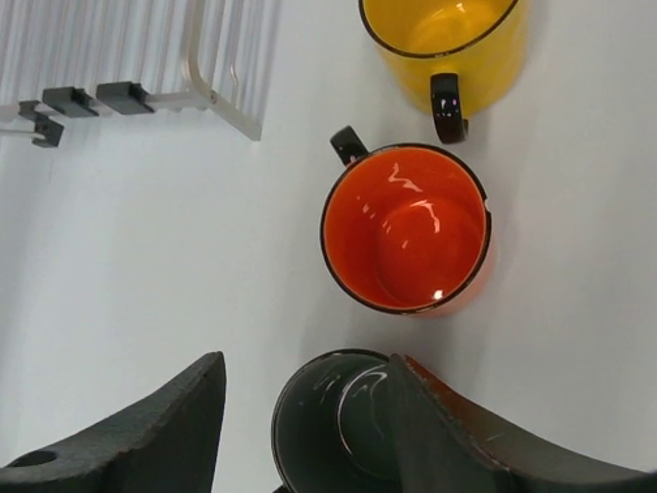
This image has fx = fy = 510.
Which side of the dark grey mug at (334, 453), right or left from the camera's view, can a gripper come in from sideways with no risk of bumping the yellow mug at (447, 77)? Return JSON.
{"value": "left"}
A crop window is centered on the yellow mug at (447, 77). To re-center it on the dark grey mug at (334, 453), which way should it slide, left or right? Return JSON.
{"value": "left"}
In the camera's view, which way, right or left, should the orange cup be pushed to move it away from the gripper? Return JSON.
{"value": "right"}
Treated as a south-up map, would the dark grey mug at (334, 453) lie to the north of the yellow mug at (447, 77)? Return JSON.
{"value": "yes"}
